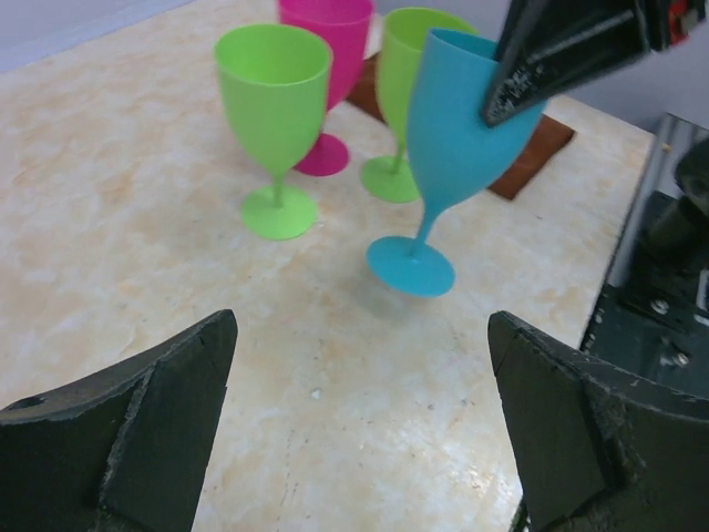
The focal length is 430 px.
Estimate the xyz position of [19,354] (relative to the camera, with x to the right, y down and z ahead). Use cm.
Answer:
(-25.5, 6.5, 32.0)

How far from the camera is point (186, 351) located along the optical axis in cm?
11.0

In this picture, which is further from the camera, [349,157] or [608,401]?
[349,157]

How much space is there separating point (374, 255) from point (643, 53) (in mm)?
208

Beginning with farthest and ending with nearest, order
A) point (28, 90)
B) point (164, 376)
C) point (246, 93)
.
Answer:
point (28, 90)
point (246, 93)
point (164, 376)

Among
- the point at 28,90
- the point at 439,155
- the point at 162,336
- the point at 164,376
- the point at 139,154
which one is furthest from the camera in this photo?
the point at 28,90

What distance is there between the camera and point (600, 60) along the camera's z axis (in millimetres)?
213

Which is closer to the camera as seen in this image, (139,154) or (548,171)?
(139,154)

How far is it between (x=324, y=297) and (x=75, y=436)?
316mm

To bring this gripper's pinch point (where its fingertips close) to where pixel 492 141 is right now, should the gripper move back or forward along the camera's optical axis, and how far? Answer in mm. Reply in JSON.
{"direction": "forward", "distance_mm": 98}

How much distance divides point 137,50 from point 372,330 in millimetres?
507

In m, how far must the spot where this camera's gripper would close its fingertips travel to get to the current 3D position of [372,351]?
0.215

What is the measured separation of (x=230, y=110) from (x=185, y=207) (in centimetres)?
14.8

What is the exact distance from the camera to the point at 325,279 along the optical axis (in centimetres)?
39.5

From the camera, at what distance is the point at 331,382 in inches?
13.31

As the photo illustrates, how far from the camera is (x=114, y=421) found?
7.8 centimetres

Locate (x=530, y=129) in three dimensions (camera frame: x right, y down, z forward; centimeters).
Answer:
(9.9, -8.0, 25.0)

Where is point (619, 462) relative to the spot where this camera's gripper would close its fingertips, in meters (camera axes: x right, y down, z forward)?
(0.044, 0.014, -0.076)

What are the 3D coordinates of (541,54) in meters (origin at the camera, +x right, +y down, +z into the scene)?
(0.090, -0.105, 0.212)

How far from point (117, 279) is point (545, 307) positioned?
38.5 centimetres

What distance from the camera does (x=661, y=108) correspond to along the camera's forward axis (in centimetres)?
64.2

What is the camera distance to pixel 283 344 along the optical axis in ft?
1.155

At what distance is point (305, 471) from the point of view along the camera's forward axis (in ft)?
0.978

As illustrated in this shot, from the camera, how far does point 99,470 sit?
73 mm

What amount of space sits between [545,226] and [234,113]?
343mm

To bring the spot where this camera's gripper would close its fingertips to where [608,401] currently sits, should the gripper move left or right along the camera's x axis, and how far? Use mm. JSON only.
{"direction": "right", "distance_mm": 44}

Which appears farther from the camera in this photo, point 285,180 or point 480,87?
point 285,180
